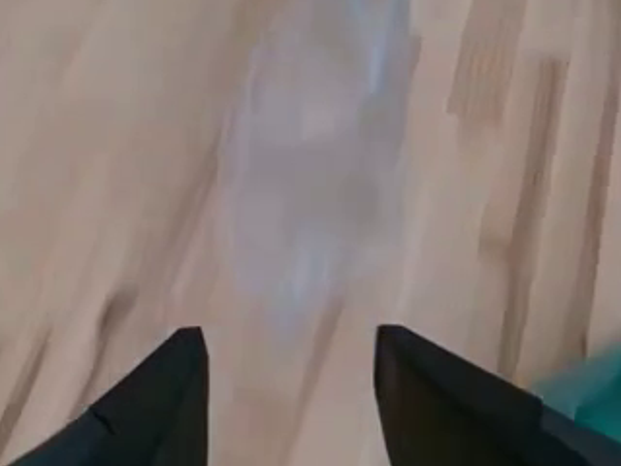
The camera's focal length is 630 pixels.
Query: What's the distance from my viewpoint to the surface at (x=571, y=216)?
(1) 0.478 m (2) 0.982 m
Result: 1
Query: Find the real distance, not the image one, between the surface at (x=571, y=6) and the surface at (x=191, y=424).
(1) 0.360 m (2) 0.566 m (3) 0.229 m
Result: 2
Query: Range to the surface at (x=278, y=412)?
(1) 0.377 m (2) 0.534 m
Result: 1
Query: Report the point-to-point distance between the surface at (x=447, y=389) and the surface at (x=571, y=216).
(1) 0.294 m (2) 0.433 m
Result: 2
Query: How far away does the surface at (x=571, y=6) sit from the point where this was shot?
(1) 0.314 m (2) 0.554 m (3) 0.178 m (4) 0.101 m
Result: 2
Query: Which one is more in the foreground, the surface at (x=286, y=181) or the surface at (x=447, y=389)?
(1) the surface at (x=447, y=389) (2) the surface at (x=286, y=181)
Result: 1
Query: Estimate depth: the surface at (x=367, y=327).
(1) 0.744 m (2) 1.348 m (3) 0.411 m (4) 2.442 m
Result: 3
